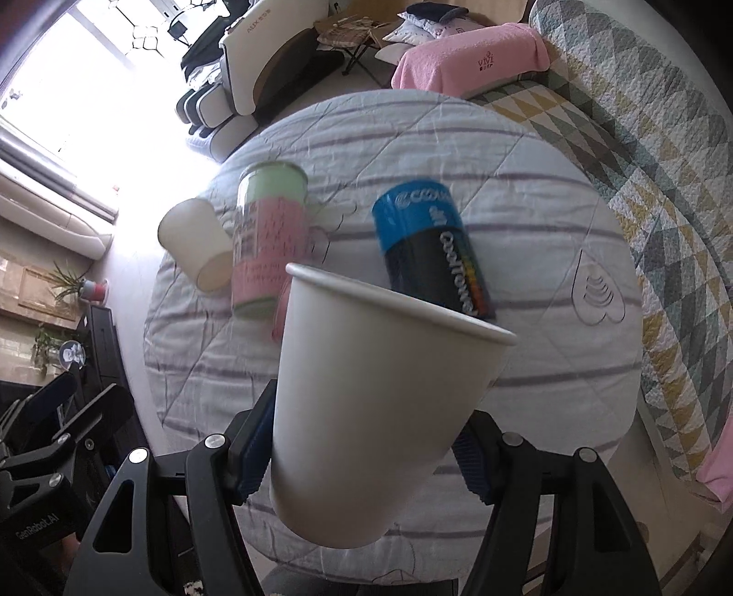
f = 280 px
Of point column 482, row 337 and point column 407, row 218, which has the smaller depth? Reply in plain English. It looks like point column 482, row 337 is nearer.
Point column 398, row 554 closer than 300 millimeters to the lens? Yes
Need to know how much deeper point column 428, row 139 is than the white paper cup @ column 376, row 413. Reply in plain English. Close to 181 millimeters.
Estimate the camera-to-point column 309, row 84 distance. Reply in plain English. Roughly 1313 millimeters.
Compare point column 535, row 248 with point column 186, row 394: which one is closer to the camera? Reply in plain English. That's point column 535, row 248.
